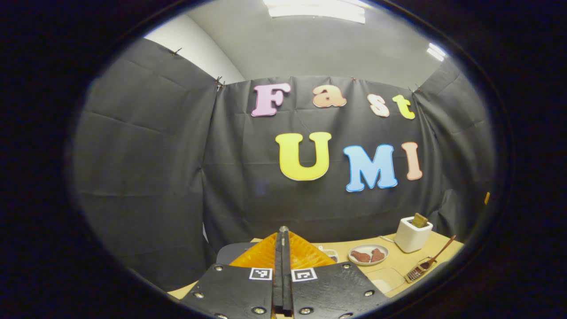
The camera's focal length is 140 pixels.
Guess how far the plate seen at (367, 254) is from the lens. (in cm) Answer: Measured from the camera, the plate seen at (367, 254) is 45.6 centimeters away.
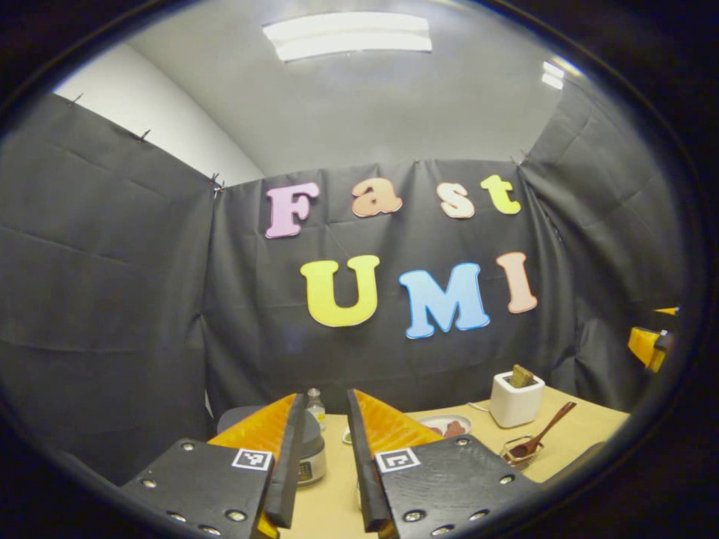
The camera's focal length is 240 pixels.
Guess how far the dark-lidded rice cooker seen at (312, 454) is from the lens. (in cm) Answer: Measured from the camera, the dark-lidded rice cooker seen at (312, 454) is 34.6 centimeters away.
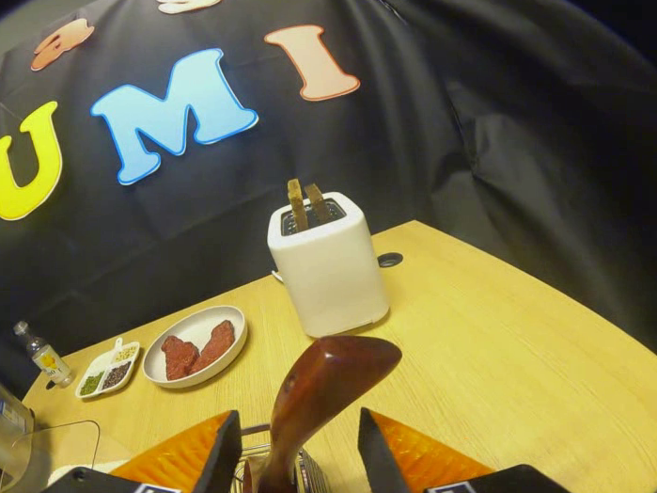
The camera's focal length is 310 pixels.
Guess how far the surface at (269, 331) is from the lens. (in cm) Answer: Measured from the camera, the surface at (269, 331) is 43.9 centimeters away.
